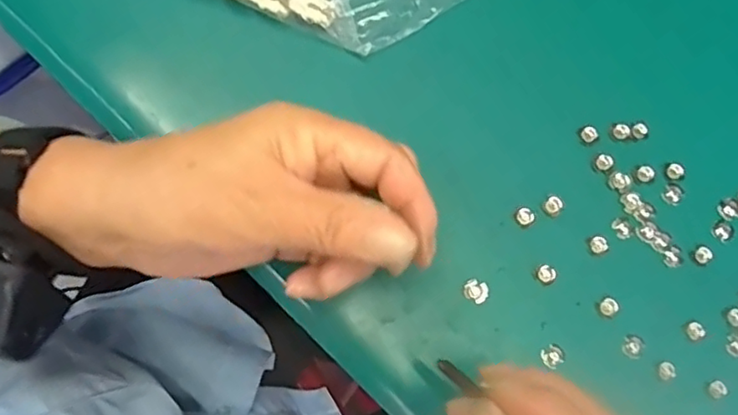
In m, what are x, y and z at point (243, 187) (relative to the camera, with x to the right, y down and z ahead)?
(-0.044, -0.007, 0.216)

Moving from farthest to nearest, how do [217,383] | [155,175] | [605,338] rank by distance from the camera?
[217,383]
[605,338]
[155,175]

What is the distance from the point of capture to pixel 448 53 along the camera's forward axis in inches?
12.11

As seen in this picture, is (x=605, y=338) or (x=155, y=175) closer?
(x=155, y=175)

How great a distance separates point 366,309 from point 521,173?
0.325 ft

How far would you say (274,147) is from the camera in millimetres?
219

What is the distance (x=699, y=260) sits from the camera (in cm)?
29.2

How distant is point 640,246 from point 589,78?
0.09 m

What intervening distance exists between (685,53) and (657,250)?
0.359 feet

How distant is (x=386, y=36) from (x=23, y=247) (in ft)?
0.61

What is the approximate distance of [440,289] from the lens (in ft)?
0.94

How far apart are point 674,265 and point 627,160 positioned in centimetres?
5.4

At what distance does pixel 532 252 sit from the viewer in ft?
0.96

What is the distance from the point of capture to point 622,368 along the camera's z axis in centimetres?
28.1

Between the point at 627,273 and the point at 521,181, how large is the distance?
0.212ft

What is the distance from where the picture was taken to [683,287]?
0.29 m

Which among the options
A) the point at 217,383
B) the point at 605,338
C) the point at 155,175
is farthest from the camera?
the point at 217,383

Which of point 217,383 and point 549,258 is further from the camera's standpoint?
point 217,383

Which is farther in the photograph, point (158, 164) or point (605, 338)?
point (605, 338)

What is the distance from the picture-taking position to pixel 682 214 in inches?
11.65

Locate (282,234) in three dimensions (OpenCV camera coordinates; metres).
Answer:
(-0.031, 0.010, 0.219)

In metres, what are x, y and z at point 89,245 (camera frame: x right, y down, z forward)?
(-0.105, 0.014, 0.232)

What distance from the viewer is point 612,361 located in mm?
281
